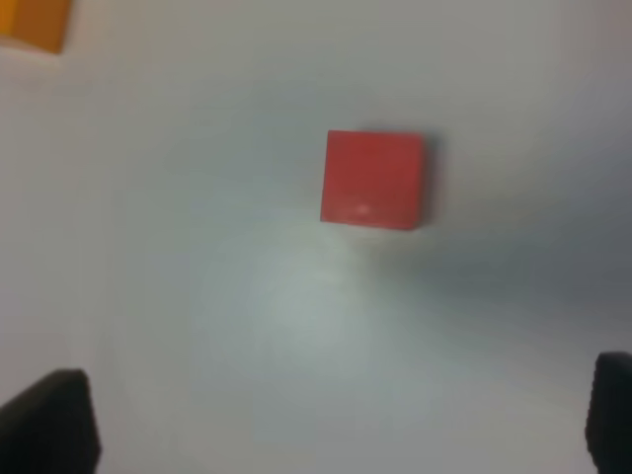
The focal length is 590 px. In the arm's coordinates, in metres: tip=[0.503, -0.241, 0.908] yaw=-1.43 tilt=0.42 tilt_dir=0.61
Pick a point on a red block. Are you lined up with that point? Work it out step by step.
Red block: at (373, 170)
Spot straight below the gripper: (393, 298)
Offset right in the image ≈ -0.005 m
Offset up in the image ≈ 0.057 m
Image right, in the arm's axes = (cos(yaw), sin(yaw)) = (cos(-1.43), sin(-1.43)) = (0.140, -0.990)
Image up, in the arm's axes = (-sin(yaw), cos(yaw)) = (0.990, 0.140)
Move = offset right × image right + offset up × image up = -0.005 × (0.140, -0.990) + 0.057 × (0.990, 0.140) = (0.056, 0.013) m
New position = tip + move = (0.503, -0.241) + (0.056, 0.013) = (0.559, -0.228) m
Distance to move = √(0.056² + 0.013²) = 0.057 m
Lined up (within 0.02 m)? 0.057 ≥ 0.02, so no
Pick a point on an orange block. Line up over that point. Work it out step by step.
Orange block: at (36, 24)
Spot straight below the gripper: (393, 298)
Offset right in the image ≈ -0.178 m
Offset up in the image ≈ 0.138 m
Image right, in the arm's axes = (cos(yaw), sin(yaw)) = (cos(-1.43), sin(-1.43)) = (0.140, -0.990)
Image up, in the arm's axes = (-sin(yaw), cos(yaw)) = (0.990, 0.140)
Move = offset right × image right + offset up × image up = -0.178 × (0.140, -0.990) + 0.138 × (0.990, 0.140) = (0.112, 0.196) m
New position = tip + move = (0.503, -0.241) + (0.112, 0.196) = (0.615, -0.045) m
Distance to move = √(0.112² + 0.196²) = 0.226 m
Lined up already (within 0.02 m)? 0.226 ≥ 0.02, so no
